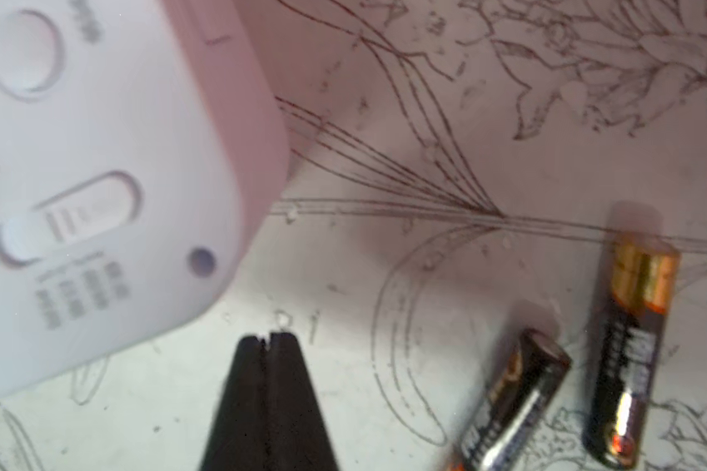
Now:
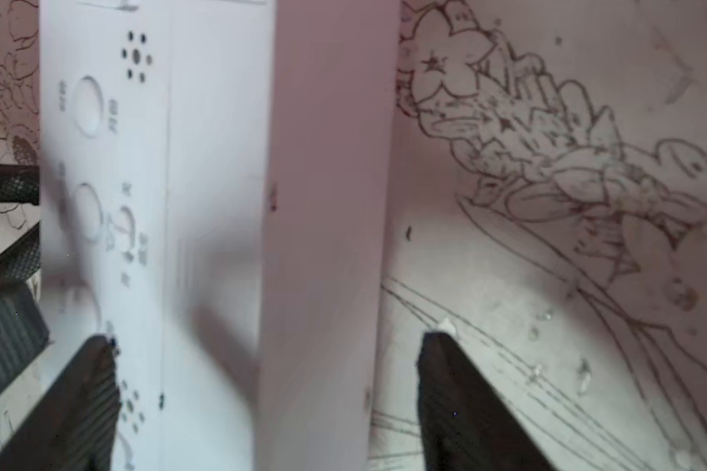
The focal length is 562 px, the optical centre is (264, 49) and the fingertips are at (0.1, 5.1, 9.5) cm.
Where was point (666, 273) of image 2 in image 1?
[425, 9]
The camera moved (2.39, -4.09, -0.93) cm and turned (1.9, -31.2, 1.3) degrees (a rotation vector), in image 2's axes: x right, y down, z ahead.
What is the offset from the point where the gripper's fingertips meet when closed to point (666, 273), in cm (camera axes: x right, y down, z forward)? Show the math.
Same point in image 1: (425, 9)
Lens distortion: small
With the camera's turn undone = (425, 9) rotated by (-1.9, 31.2, -1.3) degrees = (868, 6)
Disparity in y = 6 - 273 = -267 px
Pixels from centre = 6 - 49 = -43 px
Depth = (focal length × move down - pixels from centre × move ahead) / disparity = (562 × (-4.09) - (-43) × (-0.93)) / (-267) = (-2298.58 - 39.99) / (-267) = -2338.57 / (-267) = 8.8 cm
Right of the camera ≈ 6.3 cm
Down from the camera ≈ 3.3 cm
From the fingertips = (right, down, depth) - fingertips = (6.3, 3.3, 8.8) - (0.1, 5.1, 9.5) = (6.2, -1.8, -0.7) cm
Would closing now pinch that exact spot? no
